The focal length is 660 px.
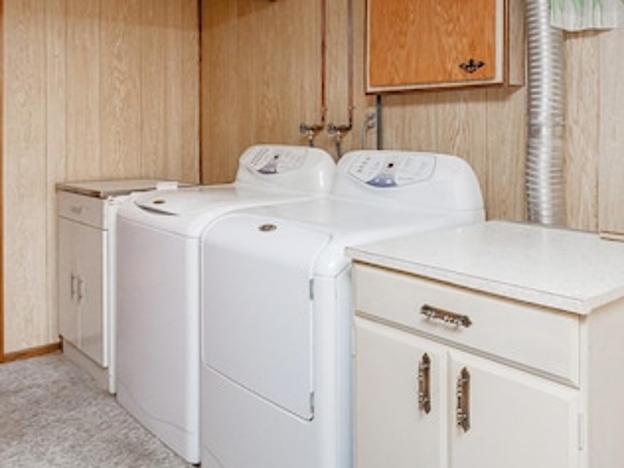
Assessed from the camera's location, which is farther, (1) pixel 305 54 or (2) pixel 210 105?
(2) pixel 210 105

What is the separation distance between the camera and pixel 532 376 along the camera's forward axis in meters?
1.38

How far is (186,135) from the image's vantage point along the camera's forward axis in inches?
163

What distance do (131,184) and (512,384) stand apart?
2608 millimetres

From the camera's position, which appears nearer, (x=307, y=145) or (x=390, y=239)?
(x=390, y=239)

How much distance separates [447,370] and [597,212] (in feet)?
3.23

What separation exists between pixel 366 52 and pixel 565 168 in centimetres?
106

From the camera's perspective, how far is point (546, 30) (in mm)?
2189

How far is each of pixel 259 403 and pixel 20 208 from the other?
211cm

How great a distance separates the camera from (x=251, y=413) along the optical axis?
2.15m

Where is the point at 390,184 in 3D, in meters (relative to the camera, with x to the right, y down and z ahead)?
(0.30, -0.19, 2.53)

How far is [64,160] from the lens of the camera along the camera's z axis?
145 inches

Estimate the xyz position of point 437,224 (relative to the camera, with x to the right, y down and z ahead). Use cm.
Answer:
(42, -3, 220)

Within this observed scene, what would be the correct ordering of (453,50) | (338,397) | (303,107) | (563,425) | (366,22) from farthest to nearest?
1. (303,107)
2. (366,22)
3. (453,50)
4. (338,397)
5. (563,425)

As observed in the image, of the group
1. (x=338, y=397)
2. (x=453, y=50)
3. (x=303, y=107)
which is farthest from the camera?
(x=303, y=107)

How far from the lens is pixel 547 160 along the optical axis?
86.6 inches

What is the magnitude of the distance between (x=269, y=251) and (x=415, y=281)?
1.86 feet

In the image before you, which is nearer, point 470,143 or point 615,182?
point 615,182

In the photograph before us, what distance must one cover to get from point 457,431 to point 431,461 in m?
0.13

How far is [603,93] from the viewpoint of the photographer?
2142mm

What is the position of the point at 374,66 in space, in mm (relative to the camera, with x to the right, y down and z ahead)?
(270, -725, 2821)

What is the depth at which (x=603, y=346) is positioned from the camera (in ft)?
4.38

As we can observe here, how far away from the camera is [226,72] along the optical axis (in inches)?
156
